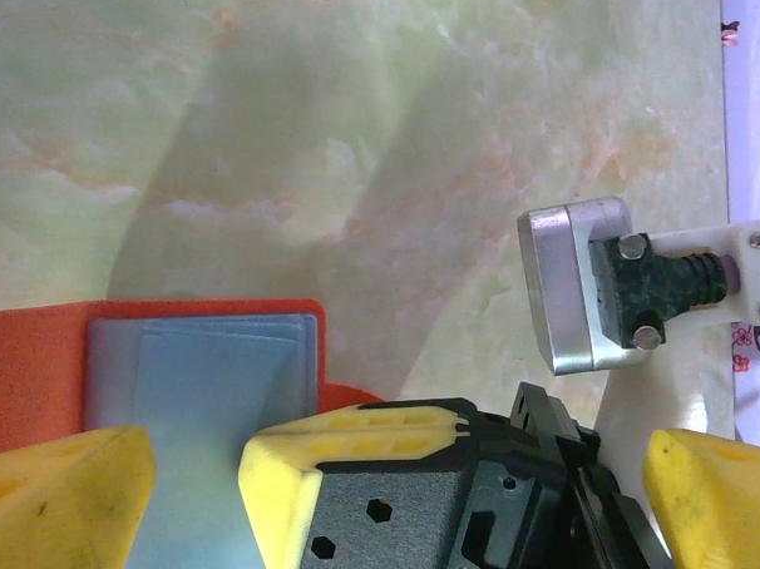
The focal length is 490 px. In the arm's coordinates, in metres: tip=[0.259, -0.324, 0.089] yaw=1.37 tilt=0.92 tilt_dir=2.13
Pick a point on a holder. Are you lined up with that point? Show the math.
Holder: at (190, 344)
Where the gripper would land, going straight down: (229, 377)
Error right in the picture: about -0.012 m
Error up in the picture: about 0.011 m
Picture right, in the arm's axes = (cos(yaw), sin(yaw)) = (cos(1.37), sin(1.37)) = (0.199, 0.980)
Picture up, in the arm's axes = (-sin(yaw), cos(yaw)) = (-0.980, 0.199)
Move = error right * picture right + error up * picture up = -0.012 * (0.199, 0.980) + 0.011 * (-0.980, 0.199) = (-0.013, -0.010) m
Target = tip + move = (0.259, -0.324) + (-0.013, -0.010) = (0.246, -0.334) m
Length of the move = sqrt((-0.013)^2 + (-0.010)^2) = 0.016 m
Lined up (within 0.02 m)? 0.016 < 0.02, so yes
